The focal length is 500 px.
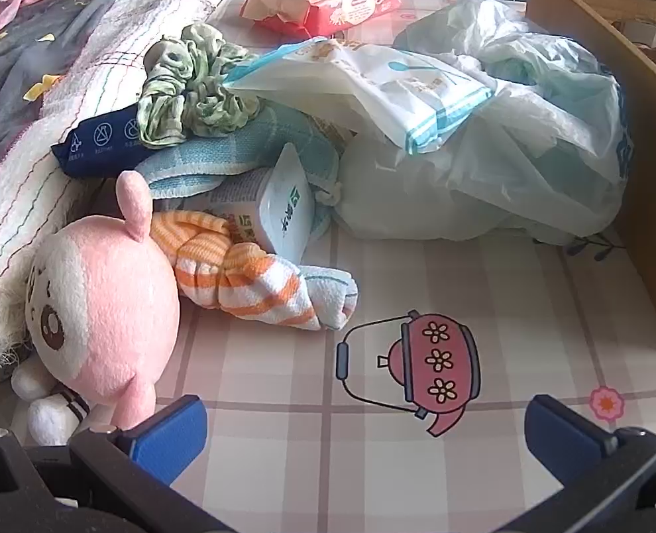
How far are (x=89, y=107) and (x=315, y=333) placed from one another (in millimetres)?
255

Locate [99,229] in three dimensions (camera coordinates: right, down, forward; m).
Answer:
(-0.108, -0.018, 0.216)

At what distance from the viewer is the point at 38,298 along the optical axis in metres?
0.204

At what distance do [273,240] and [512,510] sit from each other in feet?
0.601

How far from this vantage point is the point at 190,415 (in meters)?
0.131

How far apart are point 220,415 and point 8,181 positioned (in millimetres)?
206

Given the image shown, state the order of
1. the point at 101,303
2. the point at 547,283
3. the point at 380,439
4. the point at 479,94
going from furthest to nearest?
the point at 547,283, the point at 479,94, the point at 380,439, the point at 101,303

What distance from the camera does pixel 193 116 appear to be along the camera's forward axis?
24.9 centimetres

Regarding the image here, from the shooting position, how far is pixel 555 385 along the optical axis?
0.235 m

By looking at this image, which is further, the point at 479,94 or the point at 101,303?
the point at 479,94

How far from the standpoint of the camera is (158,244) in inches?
10.00

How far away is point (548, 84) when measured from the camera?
0.268 metres

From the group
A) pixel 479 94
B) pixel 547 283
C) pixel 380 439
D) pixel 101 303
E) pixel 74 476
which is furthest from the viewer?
pixel 547 283

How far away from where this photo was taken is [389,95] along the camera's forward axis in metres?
0.230

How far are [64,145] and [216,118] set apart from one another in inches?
5.51

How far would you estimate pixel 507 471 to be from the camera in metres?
0.207

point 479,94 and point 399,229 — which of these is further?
point 399,229

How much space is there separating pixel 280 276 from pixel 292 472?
9.4 cm

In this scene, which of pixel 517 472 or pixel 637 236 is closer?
pixel 517 472

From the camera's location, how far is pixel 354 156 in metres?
0.298

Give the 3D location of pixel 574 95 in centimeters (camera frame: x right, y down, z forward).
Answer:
(14.6, -10.5, 25.7)

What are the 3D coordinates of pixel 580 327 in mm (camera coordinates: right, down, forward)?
(146, 35, 258)

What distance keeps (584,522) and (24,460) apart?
97 mm
